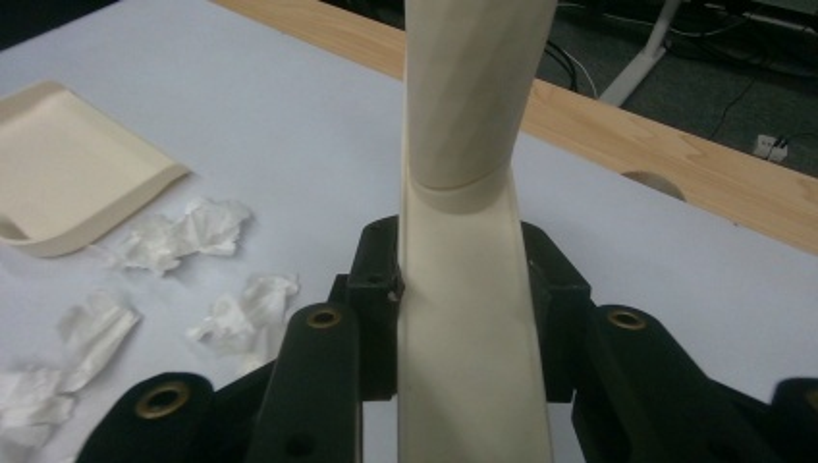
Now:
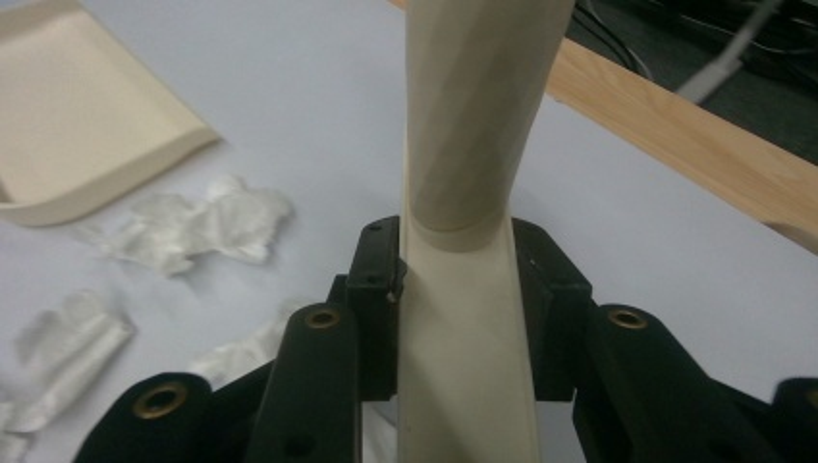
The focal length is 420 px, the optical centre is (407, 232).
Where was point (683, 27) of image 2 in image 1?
[610, 25]
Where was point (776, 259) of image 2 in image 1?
[622, 195]
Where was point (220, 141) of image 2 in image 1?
[191, 174]
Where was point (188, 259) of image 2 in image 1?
[176, 259]
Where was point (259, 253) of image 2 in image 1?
[229, 248]
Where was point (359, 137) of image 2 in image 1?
[300, 155]
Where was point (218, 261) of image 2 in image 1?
[199, 260]
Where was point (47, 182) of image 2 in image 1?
[57, 223]
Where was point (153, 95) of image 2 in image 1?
[132, 146]
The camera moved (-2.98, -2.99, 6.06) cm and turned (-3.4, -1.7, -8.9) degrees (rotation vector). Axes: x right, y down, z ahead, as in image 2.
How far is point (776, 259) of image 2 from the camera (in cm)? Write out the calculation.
Match in image 1: (622, 195)
Lens distortion: small
Corrected for the turn = (622, 195) rotated by (3.4, 1.7, 8.9) degrees = (644, 205)
Parallax in x = 644 − 776 = -132 px
Pixels from centre = 644 − 407 = 237 px
Depth = (focal length × move right − pixels from centre × move ahead) ÷ parallax = (420 × (-2.98) − 237 × 6.06) ÷ (-132) = (-1251.6 − 1436.22) ÷ (-132) = -2687.82 ÷ (-132) = 20.4 cm
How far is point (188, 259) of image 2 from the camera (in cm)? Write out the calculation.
Match in image 1: (176, 259)
Lens distortion: small
Corrected for the turn = (176, 259) rotated by (3.4, 1.7, 8.9) degrees = (192, 199)
Parallax in y = 199 − 259 = -60 px
Pixels from centre = 199 − 232 = -33 px
Depth = (focal length × move down − pixels from centre × move ahead) ÷ parallax = (420 × (-2.99) − (-33) × 6.06) ÷ (-60) = (-1255.8 − (-199.98)) ÷ (-60) = -1055.82 ÷ (-60) = 17.6 cm
